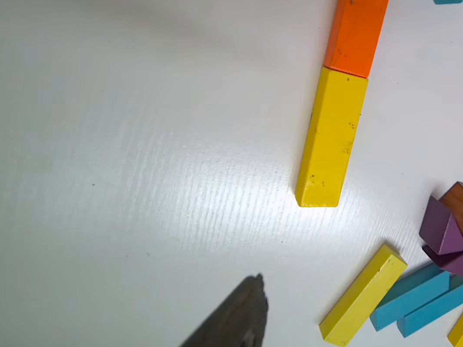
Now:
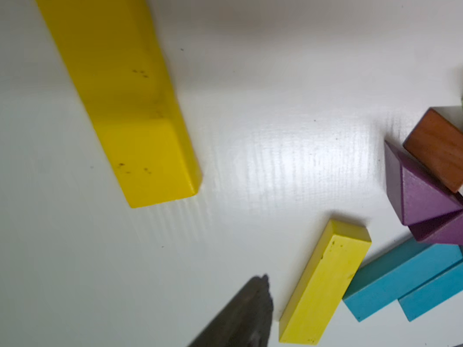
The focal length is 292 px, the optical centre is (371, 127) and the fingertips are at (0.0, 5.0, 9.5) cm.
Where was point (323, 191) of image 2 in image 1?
[386, 223]
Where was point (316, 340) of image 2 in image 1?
[346, 343]
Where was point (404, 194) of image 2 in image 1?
[445, 232]
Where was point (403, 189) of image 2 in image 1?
[446, 228]
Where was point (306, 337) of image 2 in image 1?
[342, 338]
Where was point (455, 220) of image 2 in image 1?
[462, 257]
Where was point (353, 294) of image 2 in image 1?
[383, 305]
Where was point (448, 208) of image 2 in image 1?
[461, 248]
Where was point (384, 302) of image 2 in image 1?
[396, 317]
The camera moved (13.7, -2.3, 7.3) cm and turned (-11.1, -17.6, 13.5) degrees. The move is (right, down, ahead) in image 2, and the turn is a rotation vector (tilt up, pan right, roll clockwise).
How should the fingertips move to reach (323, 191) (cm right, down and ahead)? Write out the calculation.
Match in image 1: (386, 223)
Lens distortion: small
With the camera's turn undone = (386, 223) rotated by (11.1, 17.6, -13.5) degrees = (494, 151)
Parallax in x = 494 - 323 = 171 px
Pixels from centre = 494 - 371 = 123 px
Depth = (focal length * move right - pixels from centre * move ahead) / parallax = (292 * 13.7 - 123 * 7.3) / 171 = (4000.4 - 897.9) / 171 = 3102.5 / 171 = 18.1 cm
Right of the camera: about -3.0 cm
Down from the camera: about 3.8 cm
Offset = (right, down, depth) - fingertips = (-3.0, 3.8, 18.1) - (0.0, 5.0, 9.5) = (-3.0, -1.2, 8.6) cm
Would the fingertips close on that exact spot? no
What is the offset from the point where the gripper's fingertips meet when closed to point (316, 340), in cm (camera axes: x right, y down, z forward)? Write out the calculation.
Match in image 1: (346, 343)
Lens distortion: small
With the camera's turn undone = (346, 343) rotated by (11.1, 17.6, -13.5) degrees = (476, 263)
Parallax in x = 476 - 316 = 160 px
Pixels from centre = 476 - 371 = 105 px
Depth = (focal length * move right - pixels from centre * move ahead) / parallax = (292 * 13.7 - 105 * 7.3) / 160 = (4000.4 - 766.5) / 160 = 3233.9 / 160 = 20.2 cm
Right of the camera: about -3.8 cm
Down from the camera: about 13.8 cm
Offset = (right, down, depth) - fingertips = (-3.8, 13.8, 20.2) - (0.0, 5.0, 9.5) = (-3.8, 8.8, 10.7) cm
Would the fingertips close on that exact spot? no
